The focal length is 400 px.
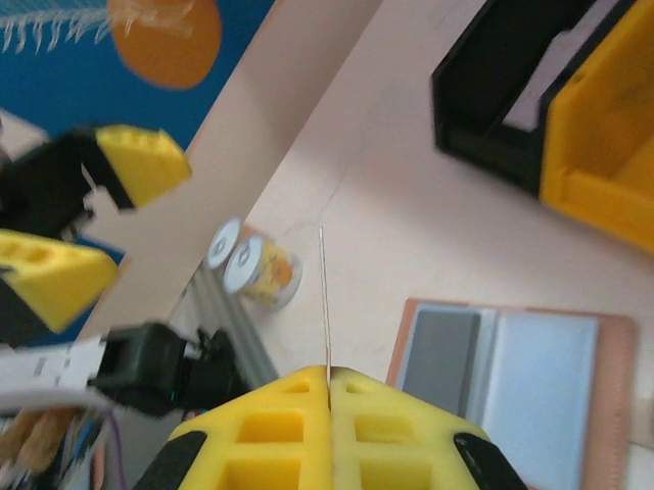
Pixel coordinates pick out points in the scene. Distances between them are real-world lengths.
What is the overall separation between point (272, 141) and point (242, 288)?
0.357m

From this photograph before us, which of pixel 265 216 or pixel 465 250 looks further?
pixel 265 216

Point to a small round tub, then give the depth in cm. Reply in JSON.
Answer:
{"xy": [257, 267], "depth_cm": 44.9}

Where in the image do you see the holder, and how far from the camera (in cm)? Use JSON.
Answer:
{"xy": [511, 373], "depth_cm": 24.5}

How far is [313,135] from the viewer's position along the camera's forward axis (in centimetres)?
62.6

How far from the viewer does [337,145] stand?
21.87 inches

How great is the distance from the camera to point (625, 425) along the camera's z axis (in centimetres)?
19.9

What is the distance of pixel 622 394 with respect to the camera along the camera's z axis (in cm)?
20.3

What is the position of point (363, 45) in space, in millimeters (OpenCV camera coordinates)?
(60, -315, 630)

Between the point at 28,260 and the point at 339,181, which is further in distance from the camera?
the point at 339,181

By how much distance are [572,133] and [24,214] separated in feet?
1.046

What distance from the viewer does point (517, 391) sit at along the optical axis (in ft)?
0.781

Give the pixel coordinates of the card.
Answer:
(325, 291)

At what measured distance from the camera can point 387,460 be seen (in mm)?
59

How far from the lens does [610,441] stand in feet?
0.650

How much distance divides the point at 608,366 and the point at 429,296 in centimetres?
13.7

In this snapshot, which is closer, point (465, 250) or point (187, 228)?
point (465, 250)

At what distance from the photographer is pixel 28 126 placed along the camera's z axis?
556mm

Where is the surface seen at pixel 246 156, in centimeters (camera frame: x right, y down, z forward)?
(-13.9, -15.7, 71.3)

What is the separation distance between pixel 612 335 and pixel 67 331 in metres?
0.770
